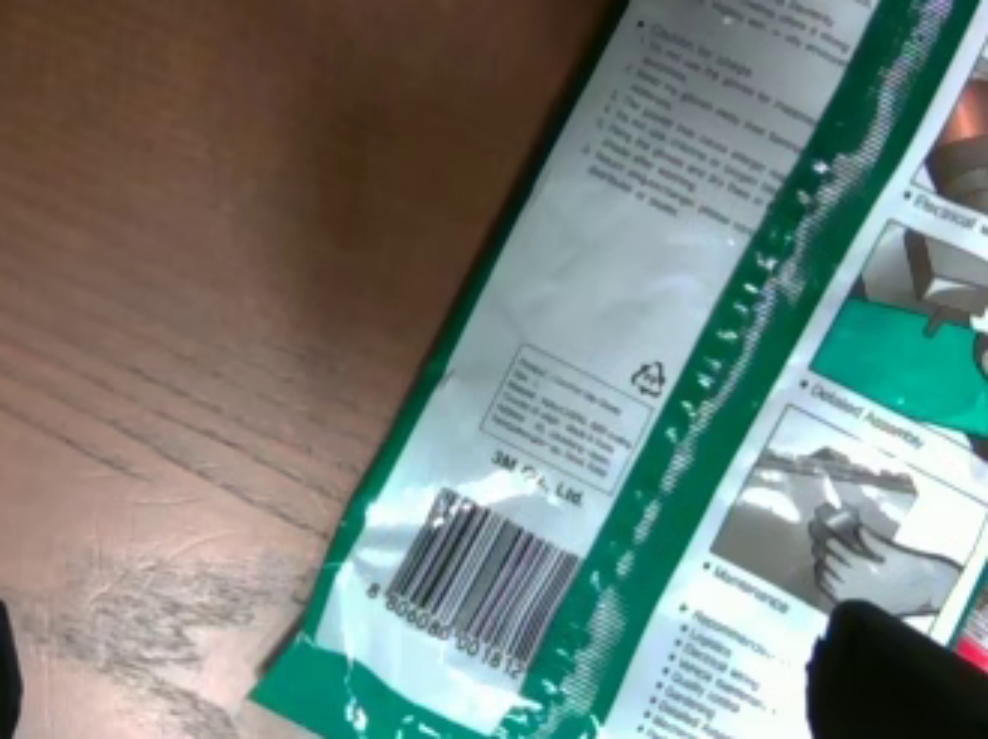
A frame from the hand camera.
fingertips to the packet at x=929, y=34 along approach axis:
15.1cm
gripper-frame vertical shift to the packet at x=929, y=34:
up: 3.3cm
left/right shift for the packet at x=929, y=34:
right: 11.7cm
